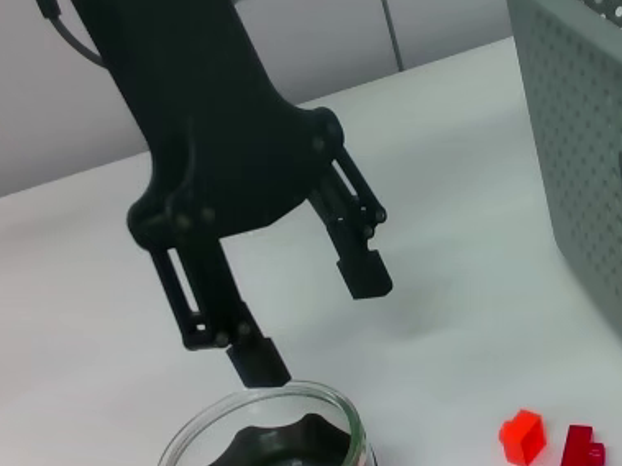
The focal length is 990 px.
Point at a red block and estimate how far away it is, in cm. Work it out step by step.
Location: (522, 435)
Edge pixels: (506, 457), (540, 416)
Size in the image = √((540 − 506)² + (457 − 416)²) = 53 px
Actual size ≈ 2.0 cm
Distance = focal length × actual size / size in the image = 990 × 2.0 / 53 = 37.4 cm
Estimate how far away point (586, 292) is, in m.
0.465
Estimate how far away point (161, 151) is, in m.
0.338
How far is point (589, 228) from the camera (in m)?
0.403
